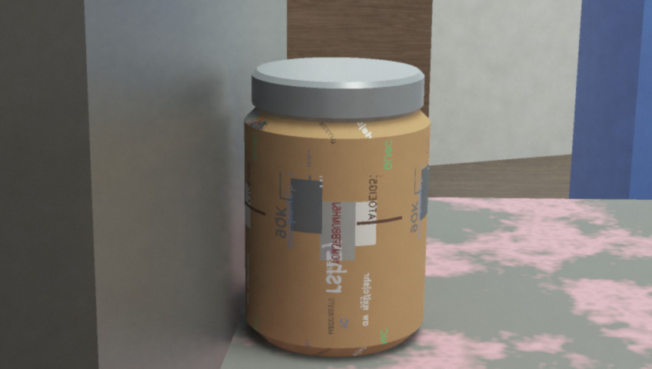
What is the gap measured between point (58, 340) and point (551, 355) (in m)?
0.246

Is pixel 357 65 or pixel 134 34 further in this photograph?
pixel 357 65

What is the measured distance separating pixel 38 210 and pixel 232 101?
0.202 metres

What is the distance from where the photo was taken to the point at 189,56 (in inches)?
14.11

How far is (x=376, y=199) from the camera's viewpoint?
43.2 centimetres

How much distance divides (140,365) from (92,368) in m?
0.042

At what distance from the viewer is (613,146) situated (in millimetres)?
1792

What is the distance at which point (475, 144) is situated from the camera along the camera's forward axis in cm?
378.0

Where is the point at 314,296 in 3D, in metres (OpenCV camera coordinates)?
(-0.004, 0.042, 0.439)

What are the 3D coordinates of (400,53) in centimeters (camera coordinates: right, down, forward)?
(21.2, -37.5, 333.1)

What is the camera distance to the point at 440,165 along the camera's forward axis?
3.738 metres

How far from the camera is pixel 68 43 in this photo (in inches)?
9.58

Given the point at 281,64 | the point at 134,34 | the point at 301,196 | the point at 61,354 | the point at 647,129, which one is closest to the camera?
the point at 61,354

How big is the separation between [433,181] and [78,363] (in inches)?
129.61

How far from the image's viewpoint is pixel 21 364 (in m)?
0.262

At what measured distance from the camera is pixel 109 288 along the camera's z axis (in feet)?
0.881

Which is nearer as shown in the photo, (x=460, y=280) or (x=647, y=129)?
(x=460, y=280)
